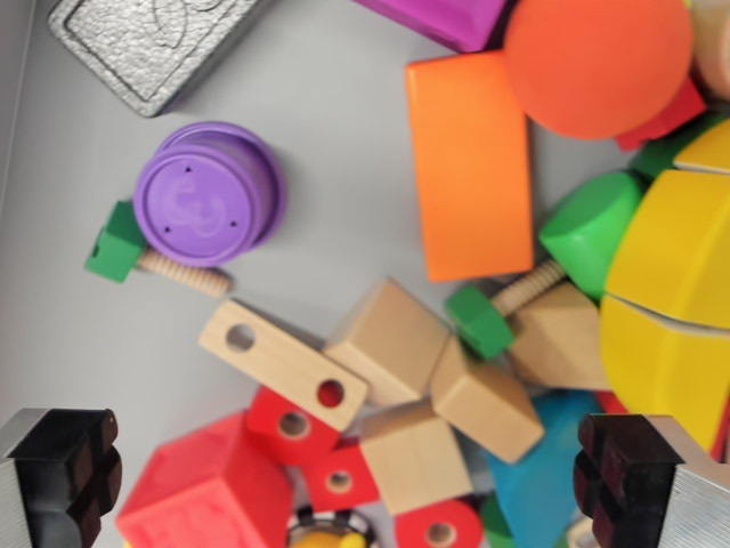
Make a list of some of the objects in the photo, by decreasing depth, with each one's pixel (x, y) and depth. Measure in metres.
red cube block: [341, 478], 0.307 m
red cube block: [289, 434], 0.286 m
natural wooden block: [413, 456], 0.283 m
natural wooden block: [234, 333], 0.281 m
natural wooden block: [390, 340], 0.266 m
natural wooden block: [556, 344], 0.262 m
blue block: [536, 498], 0.255 m
green block: [479, 324], 0.249 m
red cube block: [211, 485], 0.248 m
natural wooden block: [483, 401], 0.247 m
green block: [656, 156], 0.237 m
green block: [119, 246], 0.236 m
orange rectangular block: [469, 127], 0.231 m
green block: [584, 233], 0.228 m
purple plastic cup: [211, 193], 0.226 m
silver embossed metal box: [146, 51], 0.218 m
yellow curved block: [653, 364], 0.201 m
yellow curved block: [672, 260], 0.198 m
orange round block: [580, 69], 0.182 m

